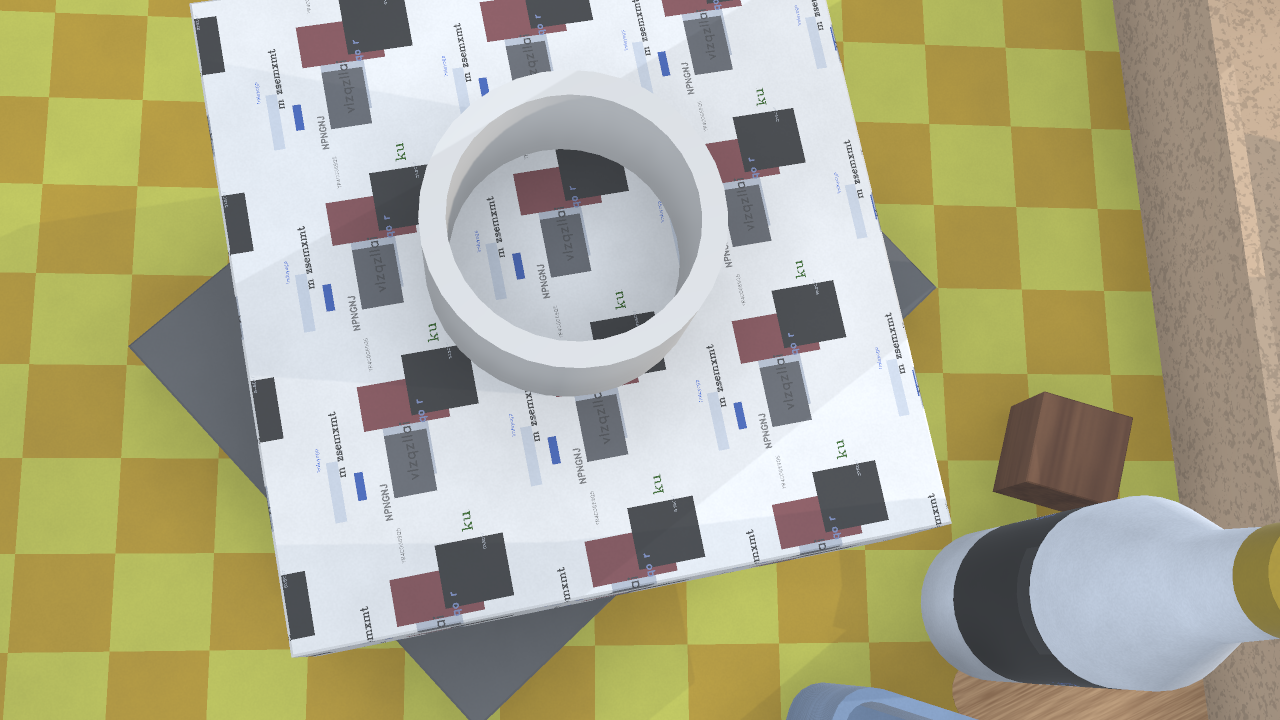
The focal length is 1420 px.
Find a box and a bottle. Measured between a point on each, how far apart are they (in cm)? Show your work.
Box: at (556, 251), depth ≈ 46.7 cm
Bottle: at (1103, 596), depth ≈ 42.0 cm
Offset across the image ≈ 19.5 cm
Depth offset = 46.7 - 42.0 = 4.7 cm
Distance = sqrt(offset across the image^2 + depth offset^2) = sqrt(19.5^2 + 4.7^2) = 20.1 cm
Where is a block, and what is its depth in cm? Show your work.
Location: (1062, 453)
Edge pixels: (1004, 441), (1123, 466)
Apparent span = sqrt((1123 - 1004)^2 + (466 - 441)^2) = 122 px
Physical span ≈ 4.8 cm
Distance = focal length * physical span / apparent span = 1420 * 4.8 / 122 = 55.9 cm
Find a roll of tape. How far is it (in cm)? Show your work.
Location: (612, 135)
Edge pixels: (476, 364), (655, 95)
Apparent span = sqrt((655 - 476)^2 + (364 - 95)^2) = 323 px
Physical span ≈ 9.9 cm
Distance = focal length * physical span / apparent span = 1420 * 9.9 / 323 = 43.5 cm
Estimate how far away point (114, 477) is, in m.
0.546
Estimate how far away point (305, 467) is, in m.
0.444
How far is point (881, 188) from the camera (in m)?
0.605
